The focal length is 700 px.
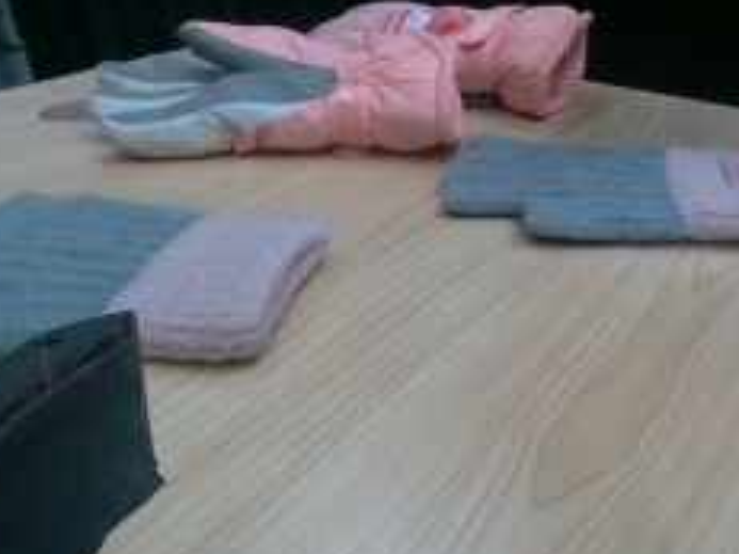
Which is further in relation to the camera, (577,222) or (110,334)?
(577,222)

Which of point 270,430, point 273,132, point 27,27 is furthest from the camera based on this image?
point 27,27

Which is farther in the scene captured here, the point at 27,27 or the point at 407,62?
the point at 27,27

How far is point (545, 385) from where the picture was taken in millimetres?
204

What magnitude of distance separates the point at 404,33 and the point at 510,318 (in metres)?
0.23

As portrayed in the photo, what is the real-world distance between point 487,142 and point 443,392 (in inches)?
7.66

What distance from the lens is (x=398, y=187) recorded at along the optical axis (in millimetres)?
338

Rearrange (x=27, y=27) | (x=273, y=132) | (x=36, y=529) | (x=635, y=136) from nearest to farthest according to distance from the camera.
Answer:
(x=36, y=529), (x=273, y=132), (x=635, y=136), (x=27, y=27)

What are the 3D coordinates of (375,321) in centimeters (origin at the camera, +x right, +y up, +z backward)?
(0.3, -1.5, -23.8)

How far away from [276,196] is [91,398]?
0.26m

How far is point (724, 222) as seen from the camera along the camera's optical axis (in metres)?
0.27

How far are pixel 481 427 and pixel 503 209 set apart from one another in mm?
135

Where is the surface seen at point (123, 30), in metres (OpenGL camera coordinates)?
(-0.670, 0.673, -1.998)

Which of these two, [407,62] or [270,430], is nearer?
[270,430]

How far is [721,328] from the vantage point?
226 millimetres

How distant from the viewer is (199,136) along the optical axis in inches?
14.43

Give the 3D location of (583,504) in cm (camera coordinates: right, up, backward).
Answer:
(5.3, -5.6, -16.4)

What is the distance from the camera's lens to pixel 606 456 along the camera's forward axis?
0.582 feet

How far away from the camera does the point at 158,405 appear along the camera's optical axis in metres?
0.20

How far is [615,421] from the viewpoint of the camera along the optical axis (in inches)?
7.43

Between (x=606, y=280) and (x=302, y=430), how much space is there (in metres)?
0.13

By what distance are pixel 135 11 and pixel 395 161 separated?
6.106ft

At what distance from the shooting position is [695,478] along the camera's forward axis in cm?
16.9
